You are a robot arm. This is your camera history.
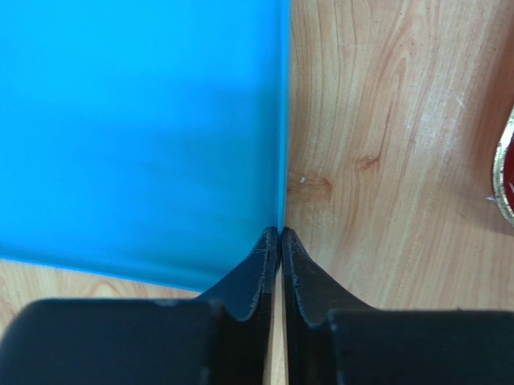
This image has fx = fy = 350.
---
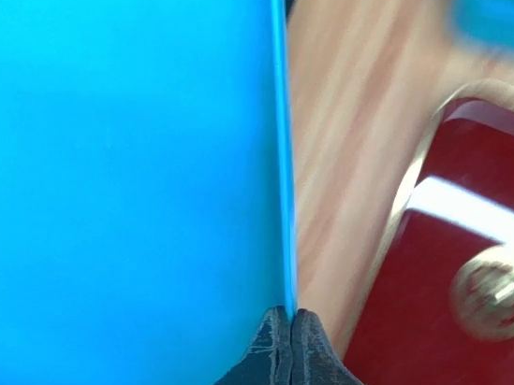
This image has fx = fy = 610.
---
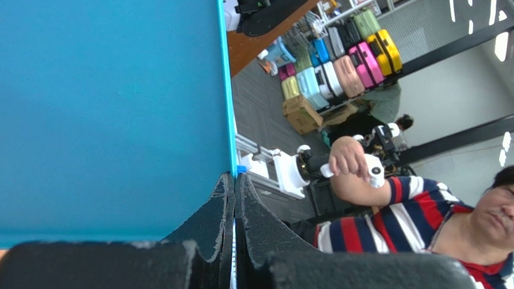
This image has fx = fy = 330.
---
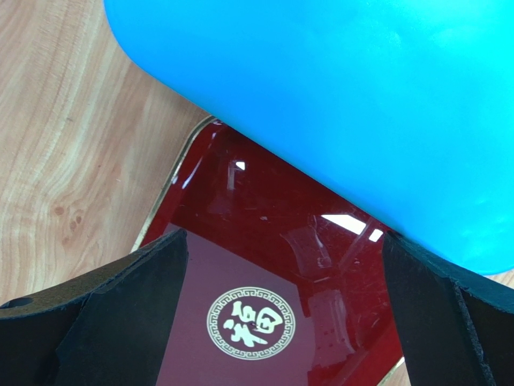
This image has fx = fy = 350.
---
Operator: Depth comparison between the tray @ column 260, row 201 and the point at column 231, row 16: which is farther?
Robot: tray @ column 260, row 201
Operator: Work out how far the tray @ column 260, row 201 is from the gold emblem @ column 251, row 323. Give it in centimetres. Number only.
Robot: 8
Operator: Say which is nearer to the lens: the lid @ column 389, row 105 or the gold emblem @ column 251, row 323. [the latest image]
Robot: lid
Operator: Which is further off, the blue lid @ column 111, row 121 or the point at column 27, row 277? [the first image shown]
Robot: point at column 27, row 277
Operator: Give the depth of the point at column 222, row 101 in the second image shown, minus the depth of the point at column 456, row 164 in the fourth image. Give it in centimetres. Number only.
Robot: 4
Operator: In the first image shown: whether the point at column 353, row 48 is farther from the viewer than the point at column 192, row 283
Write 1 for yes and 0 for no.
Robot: 0
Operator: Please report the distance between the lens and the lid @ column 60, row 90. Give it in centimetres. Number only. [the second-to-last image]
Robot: 16
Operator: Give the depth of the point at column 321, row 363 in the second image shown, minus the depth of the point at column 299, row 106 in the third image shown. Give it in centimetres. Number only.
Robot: -380
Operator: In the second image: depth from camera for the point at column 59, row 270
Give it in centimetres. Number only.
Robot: 16
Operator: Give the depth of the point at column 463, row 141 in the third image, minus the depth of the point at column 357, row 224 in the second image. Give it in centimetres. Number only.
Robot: 295
